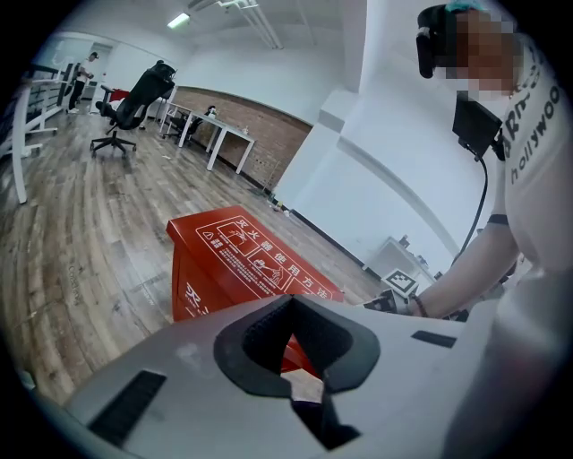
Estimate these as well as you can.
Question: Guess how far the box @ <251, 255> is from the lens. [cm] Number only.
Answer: 25.2

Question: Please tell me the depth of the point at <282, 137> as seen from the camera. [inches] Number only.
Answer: 82.6

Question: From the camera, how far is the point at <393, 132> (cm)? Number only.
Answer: 143.2

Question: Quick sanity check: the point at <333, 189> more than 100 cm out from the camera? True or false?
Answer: true

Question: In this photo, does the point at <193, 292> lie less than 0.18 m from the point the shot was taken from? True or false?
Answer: false

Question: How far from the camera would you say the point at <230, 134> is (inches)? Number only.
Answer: 92.7

